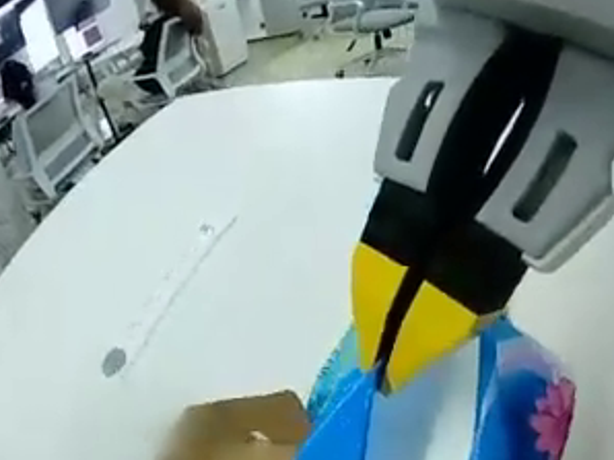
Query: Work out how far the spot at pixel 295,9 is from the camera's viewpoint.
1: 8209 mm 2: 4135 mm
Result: 2: 4135 mm
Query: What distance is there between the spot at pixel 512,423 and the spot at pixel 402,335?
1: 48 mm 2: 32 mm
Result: 1: 48 mm
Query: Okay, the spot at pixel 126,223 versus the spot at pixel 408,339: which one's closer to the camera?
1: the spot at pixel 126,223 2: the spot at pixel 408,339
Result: 2: the spot at pixel 408,339
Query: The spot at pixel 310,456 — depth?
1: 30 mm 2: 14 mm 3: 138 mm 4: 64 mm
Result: 3: 138 mm
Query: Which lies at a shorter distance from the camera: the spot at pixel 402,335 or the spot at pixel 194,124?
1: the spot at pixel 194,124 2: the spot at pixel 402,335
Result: 2: the spot at pixel 402,335
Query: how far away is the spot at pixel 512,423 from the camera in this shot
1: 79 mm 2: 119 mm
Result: 2: 119 mm
